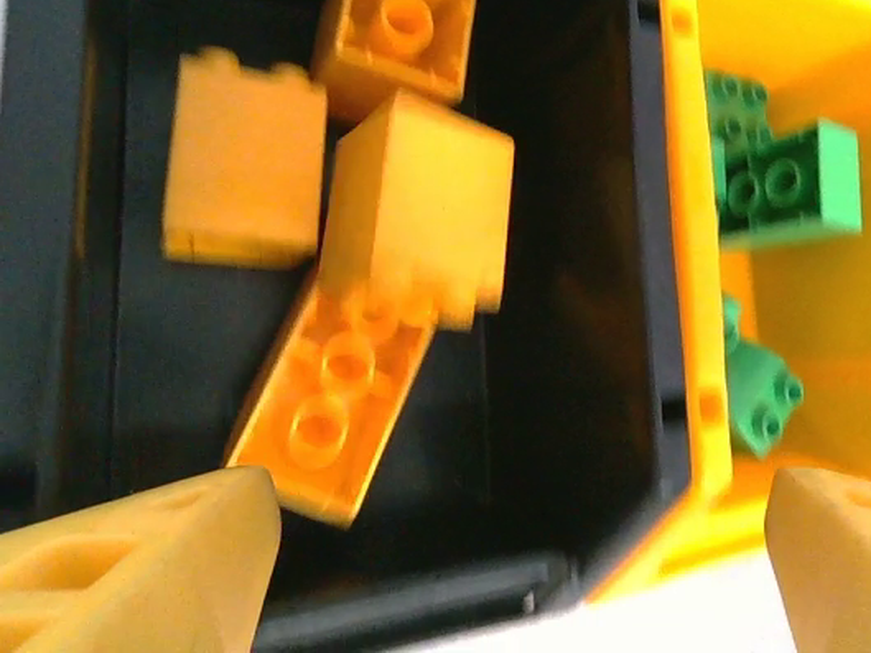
To push the orange-yellow bin @ x=868, y=314 off the farther of the photo's left and right edges, which side of it do I poke, right or left?
Answer: right
If the orange-yellow lego @ x=422, y=176 were nudged slightly to the left in the image, would the gap between it and the yellow-orange lego @ x=242, y=188 in the photo shrink?
Answer: yes
If an object sitting exactly at the photo's centre swapped places with the yellow-orange lego @ x=242, y=188, which way would the yellow-orange lego @ x=242, y=188 move, right or left?
Answer: right
